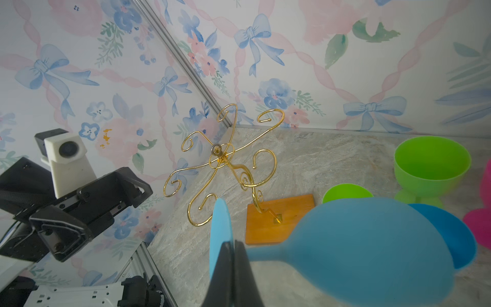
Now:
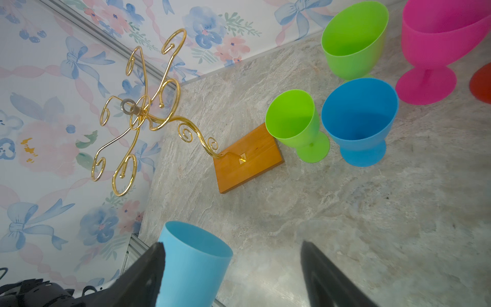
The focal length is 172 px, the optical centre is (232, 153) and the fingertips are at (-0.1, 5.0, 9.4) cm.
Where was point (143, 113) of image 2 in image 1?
[223, 158]
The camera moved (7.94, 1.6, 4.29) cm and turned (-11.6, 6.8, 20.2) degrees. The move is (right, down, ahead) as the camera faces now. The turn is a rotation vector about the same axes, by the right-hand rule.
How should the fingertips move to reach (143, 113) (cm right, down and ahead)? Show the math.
In image 1: (223, 158)
Lens distortion: small
Corrected for the turn = (223, 158) rotated by (11.6, -6.8, -20.2) degrees = (199, 130)
Shift in x = 199 - 143 = 56 px
Pixels from centre = 199 - 232 = -33 px
Depth = (focal length * move right - pixels from centre * move ahead) / shift = (172 * 7.94 - (-33) * 4.29) / 56 = (1365.68 - (-141.57)) / 56 = 1507.25 / 56 = 26.9 cm
Right of the camera ≈ -13.9 cm
Down from the camera ≈ -5.8 cm
From the fingertips = (right, down, depth) - fingertips = (-13.9, -5.8, 26.9) - (-0.1, 5.0, 9.4) = (-13.8, -10.8, 17.5) cm
Would the fingertips close on that exact spot? no
